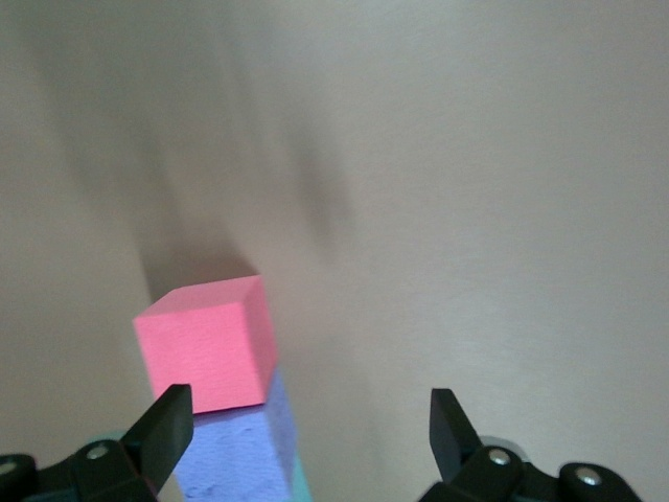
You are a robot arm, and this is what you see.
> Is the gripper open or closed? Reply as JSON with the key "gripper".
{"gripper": "open"}
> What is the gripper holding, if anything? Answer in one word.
Nothing
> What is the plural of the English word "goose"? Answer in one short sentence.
The plural of "goose" is "geese".
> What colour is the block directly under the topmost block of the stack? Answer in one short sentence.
The block under the topmost one is blue.
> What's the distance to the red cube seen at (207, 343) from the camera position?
8.6 in
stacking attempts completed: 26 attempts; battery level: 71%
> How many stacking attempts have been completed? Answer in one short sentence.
26 stacking attempts have been completed.
